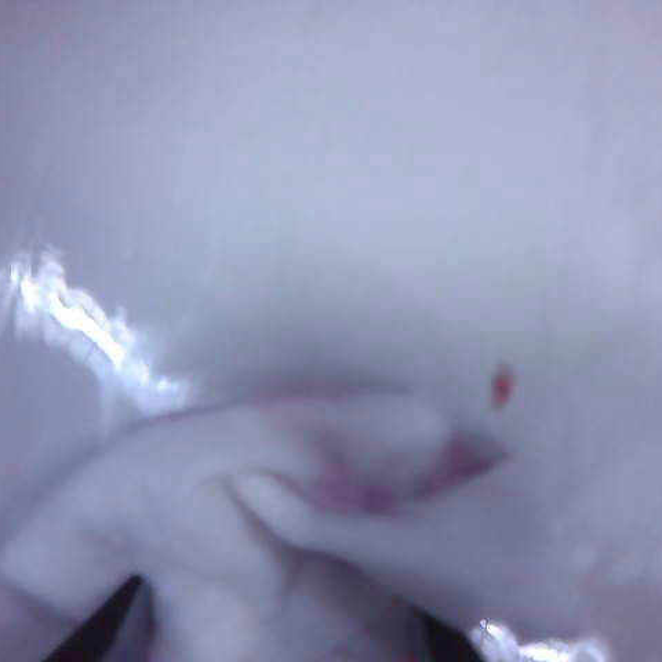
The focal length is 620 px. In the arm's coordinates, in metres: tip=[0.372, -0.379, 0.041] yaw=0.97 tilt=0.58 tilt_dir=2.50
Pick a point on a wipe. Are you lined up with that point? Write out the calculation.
Wipe: pixel (299, 510)
Going straight down, the gripper lands at: (275, 583)
Error right in the picture ≈ 0.003 m
Error up in the picture ≈ 0.010 m
Picture right, in the arm's axes = (cos(yaw), sin(yaw)) = (cos(0.97), sin(0.97)) = (0.565, 0.825)
Picture up, in the arm's axes = (-sin(yaw), cos(yaw)) = (-0.825, 0.565)
Move = error right × picture right + error up × picture up = 0.003 × (0.565, 0.825) + 0.010 × (-0.825, 0.565) = (-0.007, 0.008) m
New position = tip + move = (0.372, -0.379) + (-0.007, 0.008) = (0.365, -0.371) m
Length of the move = √((-0.007)² + 0.008²) = 0.011 m
Lined up (within 0.02 m)? 0.011 < 0.02, so yes
